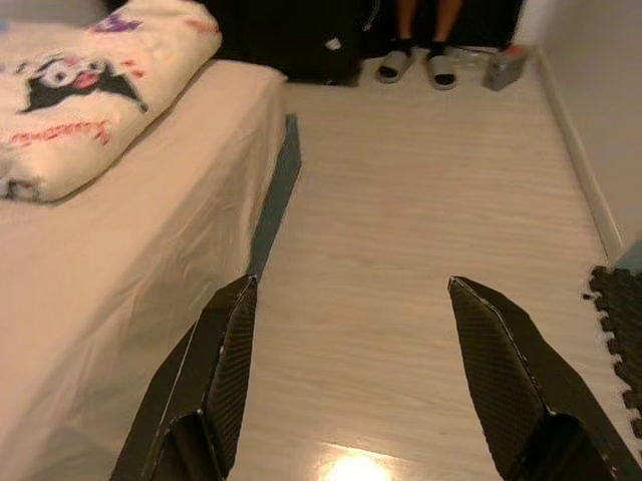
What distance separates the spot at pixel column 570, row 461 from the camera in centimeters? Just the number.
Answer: 6.7
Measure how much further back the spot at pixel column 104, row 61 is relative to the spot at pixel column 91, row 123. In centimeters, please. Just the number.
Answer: 11.2
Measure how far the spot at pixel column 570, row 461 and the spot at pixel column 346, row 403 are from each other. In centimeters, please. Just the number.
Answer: 84.2
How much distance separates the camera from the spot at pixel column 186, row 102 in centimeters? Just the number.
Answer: 90.1
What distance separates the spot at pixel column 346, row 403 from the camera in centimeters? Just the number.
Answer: 85.1
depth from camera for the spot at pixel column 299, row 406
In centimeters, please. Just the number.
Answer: 85.0
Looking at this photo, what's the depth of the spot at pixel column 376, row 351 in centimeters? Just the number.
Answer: 91.7
